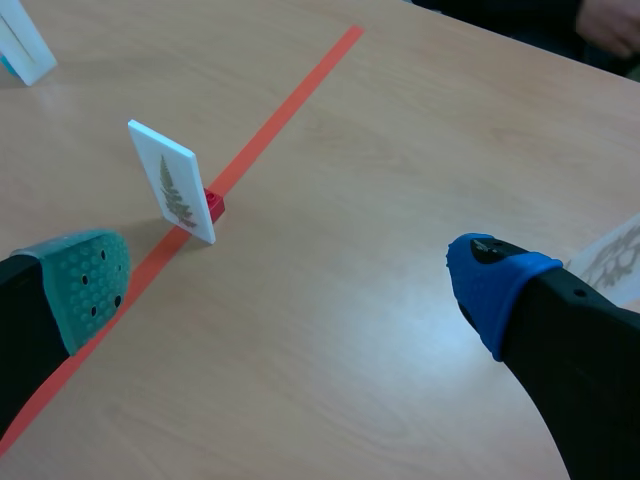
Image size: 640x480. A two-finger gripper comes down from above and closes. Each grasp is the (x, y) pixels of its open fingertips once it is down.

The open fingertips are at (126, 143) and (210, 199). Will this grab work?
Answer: Yes

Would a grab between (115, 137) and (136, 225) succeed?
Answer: No

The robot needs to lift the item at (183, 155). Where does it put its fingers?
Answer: [[147, 187], [190, 146]]

